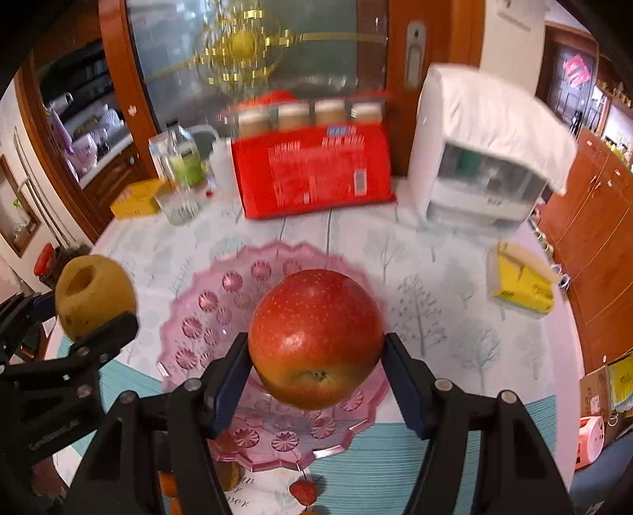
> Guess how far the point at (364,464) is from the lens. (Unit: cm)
Around 21.2 centimeters.
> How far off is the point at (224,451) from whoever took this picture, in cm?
Close to 17.4 centimeters.
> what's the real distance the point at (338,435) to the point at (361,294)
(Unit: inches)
It comes to 6.6 inches.
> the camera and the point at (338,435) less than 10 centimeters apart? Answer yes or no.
No
